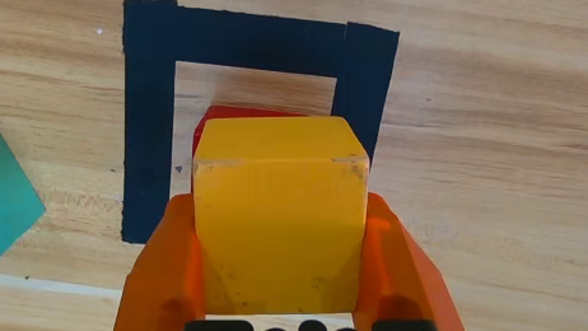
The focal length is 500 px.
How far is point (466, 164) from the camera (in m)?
0.20
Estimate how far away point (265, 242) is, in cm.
12.3
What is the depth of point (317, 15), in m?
0.18
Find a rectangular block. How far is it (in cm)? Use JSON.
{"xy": [279, 182], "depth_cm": 11.7}
